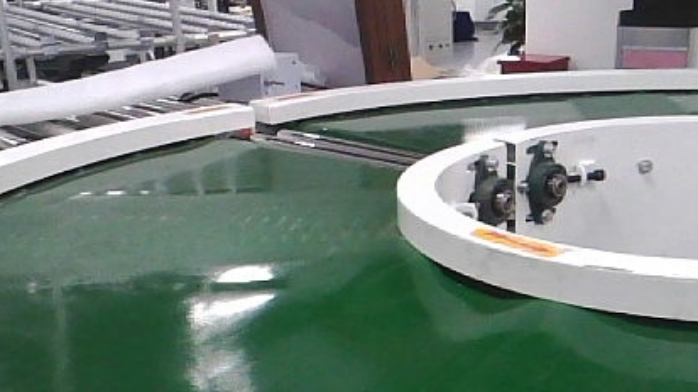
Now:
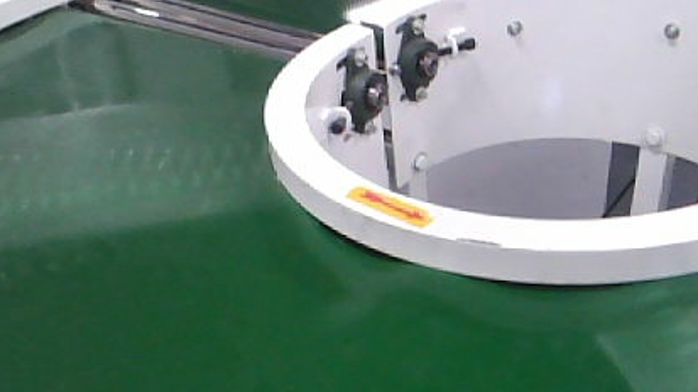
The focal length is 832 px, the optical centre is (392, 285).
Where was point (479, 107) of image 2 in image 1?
[604, 240]
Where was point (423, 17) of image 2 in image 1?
[554, 143]
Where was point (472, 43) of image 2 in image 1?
[601, 174]
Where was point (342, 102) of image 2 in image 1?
[470, 200]
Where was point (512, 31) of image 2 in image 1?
[642, 168]
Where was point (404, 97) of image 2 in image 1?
[530, 218]
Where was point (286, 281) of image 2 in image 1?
[403, 306]
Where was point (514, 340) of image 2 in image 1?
[645, 362]
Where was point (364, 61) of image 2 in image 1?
[494, 168]
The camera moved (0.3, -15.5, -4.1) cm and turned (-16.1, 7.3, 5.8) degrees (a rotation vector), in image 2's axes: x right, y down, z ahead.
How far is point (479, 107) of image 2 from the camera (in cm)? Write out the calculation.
Same point in image 1: (604, 240)
Lens distortion: small
Without the rotation = (604, 240) rotated by (16.1, -7.3, -5.8) degrees = (485, -18)
Disparity in y = -18 − 107 = -125 px
Pixels from centre = -18 − 285 = -303 px
Depth = (focal length × move down − pixels from centre × move ahead) / disparity = (832 × (-15.5) − (-303) × (-4.1)) / (-125) = (-12896 − 1242.3) / (-125) = -14138.3 / (-125) = 113.1 cm
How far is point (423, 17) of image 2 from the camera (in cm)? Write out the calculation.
Same point in image 1: (554, 143)
Lens distortion: small
Without the rotation = (554, 143) rotated by (16.1, -7.3, -5.8) degrees = (427, -124)
Disparity in y = -124 − 17 = -141 px
Pixels from centre = -124 − 285 = -409 px
Depth = (focal length × move down − pixels from centre × move ahead) / disparity = (832 × (-15.5) − (-409) × (-4.1)) / (-141) = (-12896 − 1676.9) / (-141) = -14572.9 / (-141) = 103.4 cm
